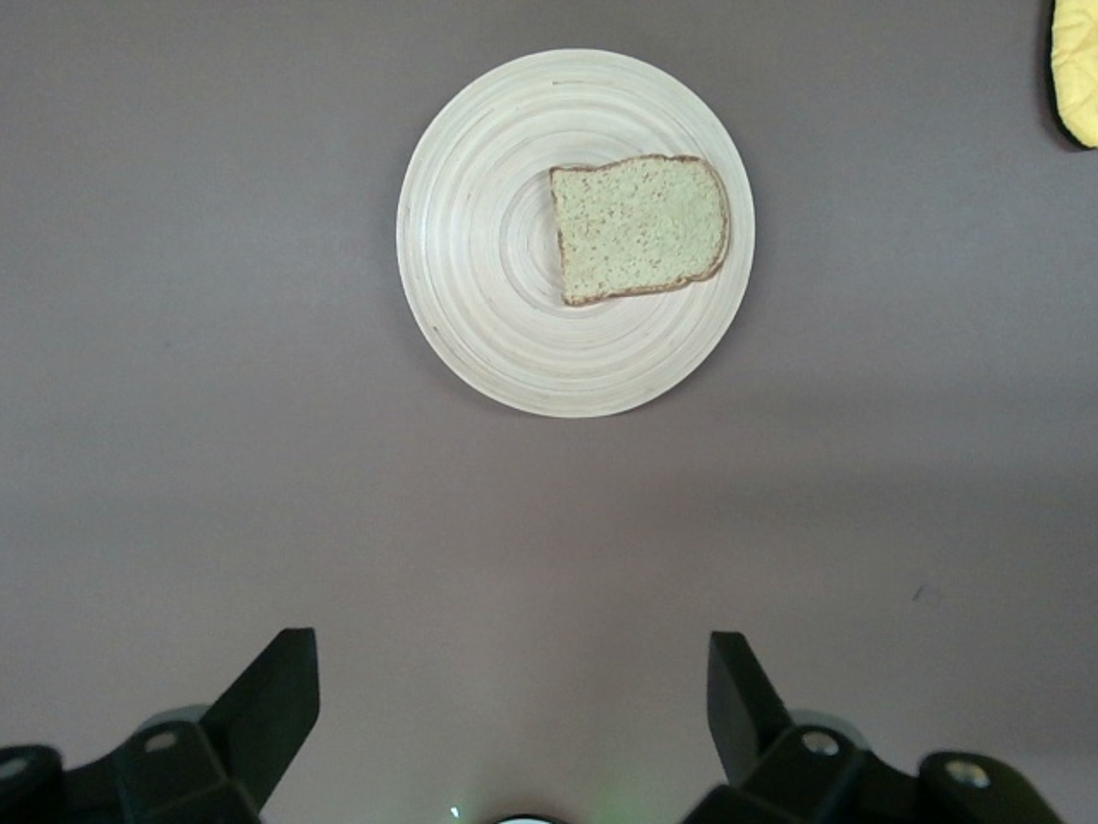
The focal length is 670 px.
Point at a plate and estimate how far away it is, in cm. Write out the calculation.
Position in the image: (477, 258)
Edge pixels: (575, 50), (575, 416)
Size in pixels = 416 - 50 = 366 px
Real size: about 30.0 cm
Depth = focal length * real size / size in pixels = 670 * 30.0 / 366 = 54.9 cm
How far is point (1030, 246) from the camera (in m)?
0.58
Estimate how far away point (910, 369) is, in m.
0.60
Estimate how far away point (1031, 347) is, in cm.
59.5
